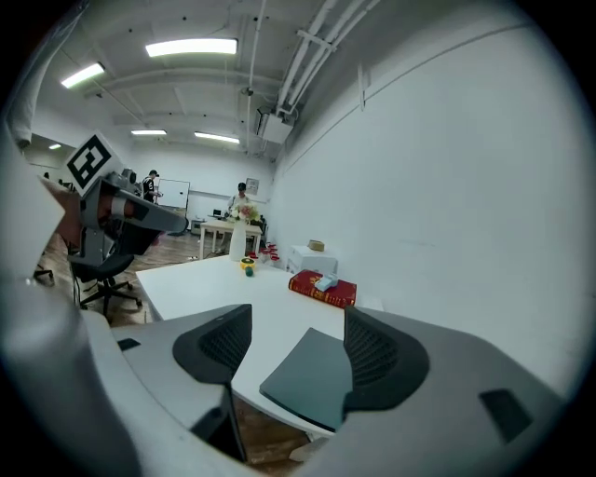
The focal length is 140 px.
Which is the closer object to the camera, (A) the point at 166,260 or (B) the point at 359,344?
(B) the point at 359,344

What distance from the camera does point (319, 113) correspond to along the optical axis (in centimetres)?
173.8

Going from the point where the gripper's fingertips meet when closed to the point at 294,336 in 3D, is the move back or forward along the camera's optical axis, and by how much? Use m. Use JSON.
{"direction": "forward", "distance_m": 0.226}

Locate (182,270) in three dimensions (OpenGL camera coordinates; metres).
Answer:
(-0.508, -0.149, -0.525)

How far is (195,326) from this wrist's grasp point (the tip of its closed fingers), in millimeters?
69

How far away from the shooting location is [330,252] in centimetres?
109.3

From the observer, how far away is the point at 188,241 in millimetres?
3498

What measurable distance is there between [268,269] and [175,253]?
9.804 feet

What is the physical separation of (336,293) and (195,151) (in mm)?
6403

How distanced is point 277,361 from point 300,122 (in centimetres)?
378.0

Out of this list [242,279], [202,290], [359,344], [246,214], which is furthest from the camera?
[246,214]

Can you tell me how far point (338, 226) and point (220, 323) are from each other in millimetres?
1108

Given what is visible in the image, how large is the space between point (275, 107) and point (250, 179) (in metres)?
3.297

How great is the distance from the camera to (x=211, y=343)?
0.172 feet

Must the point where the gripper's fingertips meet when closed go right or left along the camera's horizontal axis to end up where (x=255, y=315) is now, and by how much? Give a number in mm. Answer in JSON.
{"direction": "left", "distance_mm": 116}

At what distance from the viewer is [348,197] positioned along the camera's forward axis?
1.006 m

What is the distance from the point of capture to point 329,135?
1.405 m

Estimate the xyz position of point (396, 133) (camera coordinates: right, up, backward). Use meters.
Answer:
(0.586, 0.608, -0.607)

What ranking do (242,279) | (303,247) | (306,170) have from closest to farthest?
(242,279), (303,247), (306,170)

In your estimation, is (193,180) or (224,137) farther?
(193,180)

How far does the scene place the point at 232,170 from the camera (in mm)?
4860

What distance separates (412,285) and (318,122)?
2322 millimetres

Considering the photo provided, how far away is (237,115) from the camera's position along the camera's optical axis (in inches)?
113.89

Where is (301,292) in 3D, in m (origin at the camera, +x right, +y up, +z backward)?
(0.022, -0.229, -0.568)

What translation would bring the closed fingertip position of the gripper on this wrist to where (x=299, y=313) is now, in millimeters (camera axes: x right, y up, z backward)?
(18, -203, -335)

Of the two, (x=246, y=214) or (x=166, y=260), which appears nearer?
(x=246, y=214)

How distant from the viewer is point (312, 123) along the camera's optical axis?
200.2 centimetres
